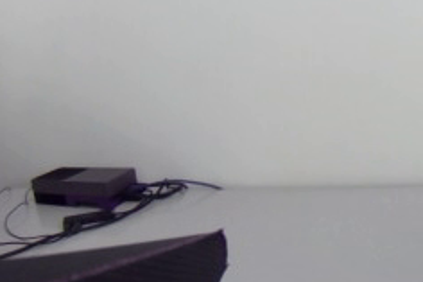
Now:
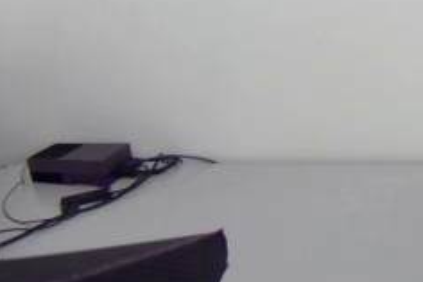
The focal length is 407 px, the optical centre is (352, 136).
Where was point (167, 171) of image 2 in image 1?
[172, 196]
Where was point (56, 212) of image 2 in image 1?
[58, 230]
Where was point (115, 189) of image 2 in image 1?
[119, 211]
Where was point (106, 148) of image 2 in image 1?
[111, 171]
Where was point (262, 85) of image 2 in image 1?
[267, 108]
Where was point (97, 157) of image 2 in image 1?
[101, 179]
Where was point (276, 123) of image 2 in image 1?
[282, 146]
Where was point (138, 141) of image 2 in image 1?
[143, 166]
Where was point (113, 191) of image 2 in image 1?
[117, 212]
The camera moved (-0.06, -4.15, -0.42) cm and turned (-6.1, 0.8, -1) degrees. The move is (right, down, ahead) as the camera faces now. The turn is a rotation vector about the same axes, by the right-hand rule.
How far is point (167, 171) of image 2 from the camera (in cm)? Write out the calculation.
In image 1: (172, 196)
Lens distortion: too large to triangulate
Estimated depth ≈ 78.4 cm
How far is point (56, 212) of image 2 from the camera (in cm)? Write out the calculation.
In image 1: (58, 230)
Lens distortion: too large to triangulate
Estimated depth ≈ 58.4 cm
